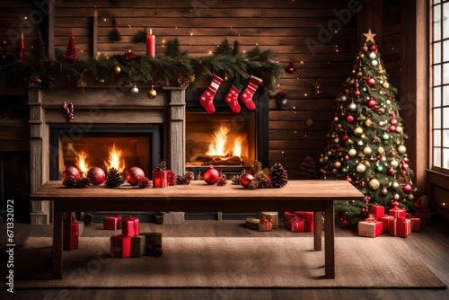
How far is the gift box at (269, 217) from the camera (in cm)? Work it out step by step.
Opposite edges: (259, 218), (278, 218)
Real size ≈ 19.8 cm
Size in the image = 278 - 259 = 19 px
Focal length ≈ 640 px
Distance from the camera = focal length × real size / size in the image = 640 × 19.8 / 19 = 666.9 cm
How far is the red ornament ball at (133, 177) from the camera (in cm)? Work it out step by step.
Opposite edges: (140, 168), (127, 182)
Real size ≈ 15.4 cm
Size in the image = √((140 - 127)² + (182 - 168)²) = 19 px
Distance from the camera = focal length × real size / size in the image = 640 × 15.4 / 19 = 518.7 cm
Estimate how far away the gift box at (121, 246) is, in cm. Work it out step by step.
Opposite edges: (120, 234), (120, 258)
Real size ≈ 20.2 cm
Size in the image = 258 - 234 = 24 px
Distance from the camera = focal length × real size / size in the image = 640 × 20.2 / 24 = 538.7 cm
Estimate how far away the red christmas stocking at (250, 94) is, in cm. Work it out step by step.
Opposite edges: (255, 76), (247, 108)
Real size ≈ 36.6 cm
Size in the image = √((255 - 247)² + (108 - 76)²) = 33 px
Distance from the camera = focal length × real size / size in the image = 640 × 36.6 / 33 = 709.8 cm
